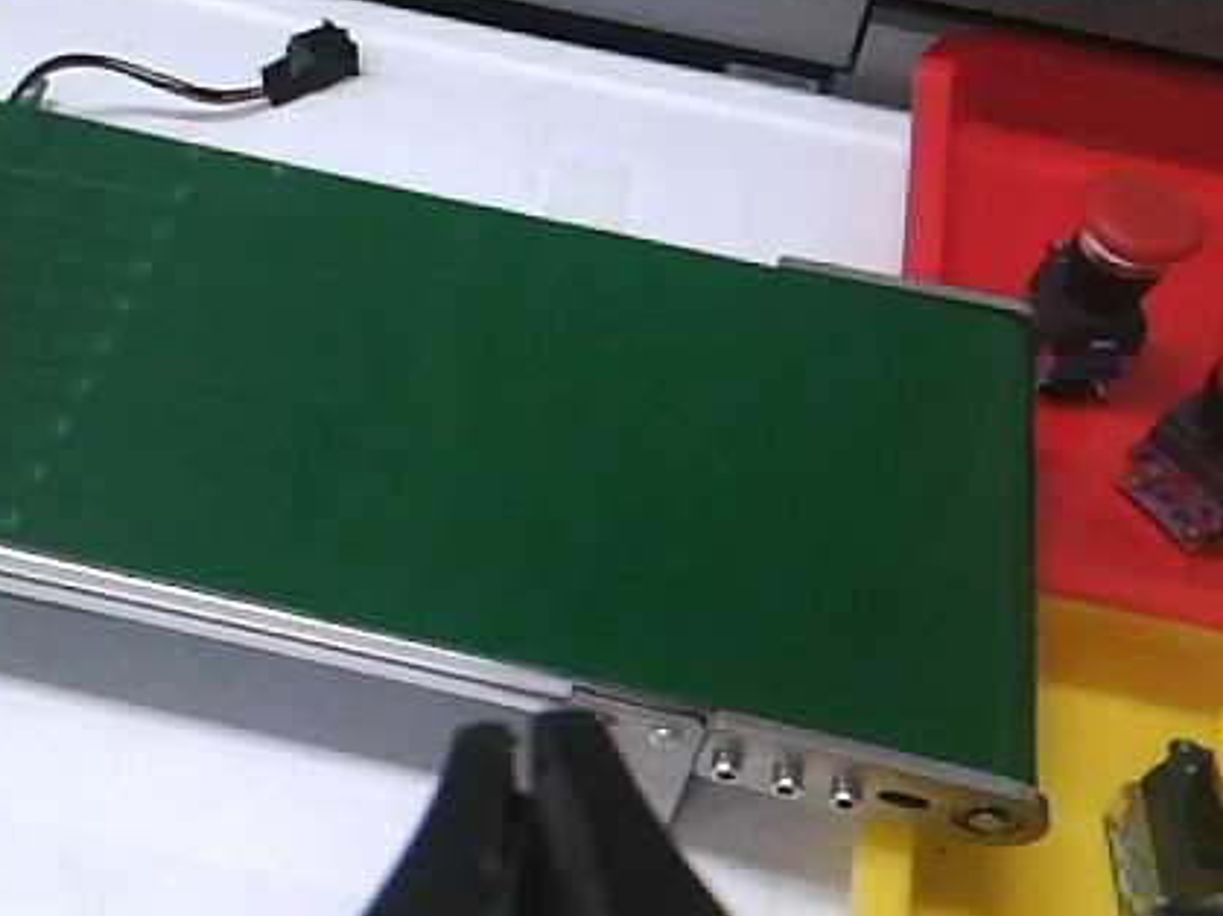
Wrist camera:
Q: What distance is the red button at [1145, 223] from the camera at?
A: 43.8 cm.
Q: How wide does the red button at [1145, 223] measure?
A: 3.6 cm.
